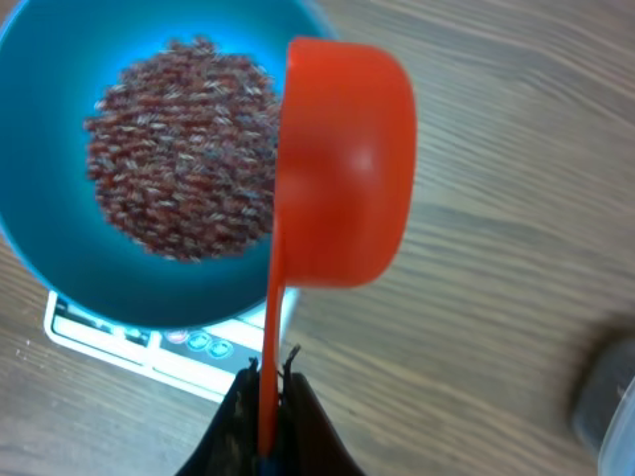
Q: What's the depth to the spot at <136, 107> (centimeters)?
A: 22.8
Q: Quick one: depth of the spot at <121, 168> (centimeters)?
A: 22.9
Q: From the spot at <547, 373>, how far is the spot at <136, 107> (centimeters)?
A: 30.6
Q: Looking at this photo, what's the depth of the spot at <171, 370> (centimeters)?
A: 27.6
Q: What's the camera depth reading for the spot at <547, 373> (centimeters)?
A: 29.7
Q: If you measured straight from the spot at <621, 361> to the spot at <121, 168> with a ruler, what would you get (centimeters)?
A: 30.5
